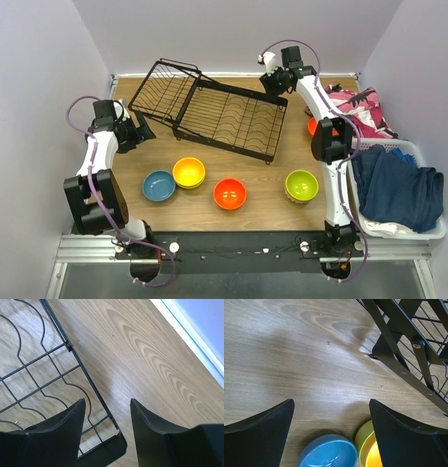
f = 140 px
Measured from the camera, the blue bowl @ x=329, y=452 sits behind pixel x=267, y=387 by 79mm.
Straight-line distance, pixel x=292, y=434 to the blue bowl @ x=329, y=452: 91mm.
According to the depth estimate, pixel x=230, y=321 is 170mm from the camera.
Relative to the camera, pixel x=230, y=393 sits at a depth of 192mm.
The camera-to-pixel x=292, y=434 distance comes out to 249mm.
